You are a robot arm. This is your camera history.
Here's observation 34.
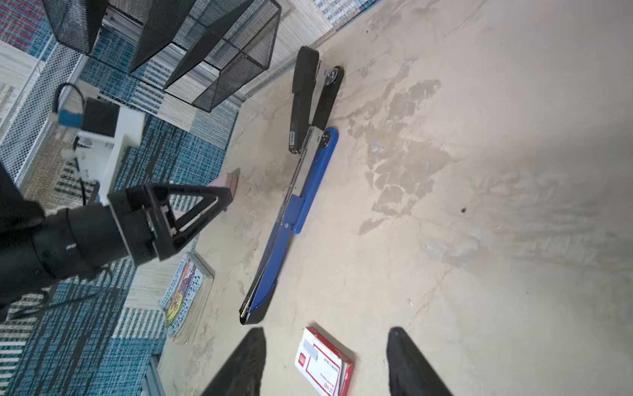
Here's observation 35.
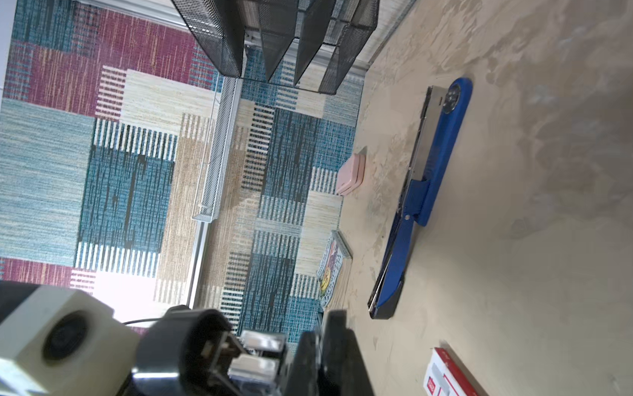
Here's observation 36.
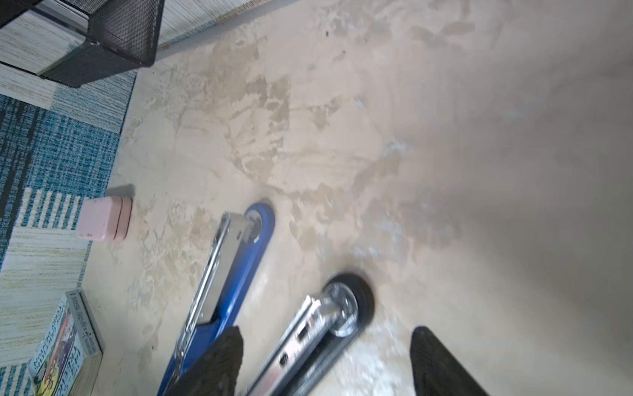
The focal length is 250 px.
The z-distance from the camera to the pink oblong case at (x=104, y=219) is 407 millimetres.
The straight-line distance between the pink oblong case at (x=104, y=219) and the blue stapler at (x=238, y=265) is 316 millimetres.
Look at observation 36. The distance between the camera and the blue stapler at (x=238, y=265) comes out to 228 millimetres.
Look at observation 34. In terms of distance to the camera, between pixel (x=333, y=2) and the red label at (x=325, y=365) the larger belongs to pixel (x=333, y=2).
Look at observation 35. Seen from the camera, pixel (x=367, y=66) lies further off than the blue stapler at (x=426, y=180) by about 440 millimetres.
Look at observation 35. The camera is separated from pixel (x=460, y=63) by 277 millimetres.
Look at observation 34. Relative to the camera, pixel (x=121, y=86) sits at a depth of 671 millimetres.
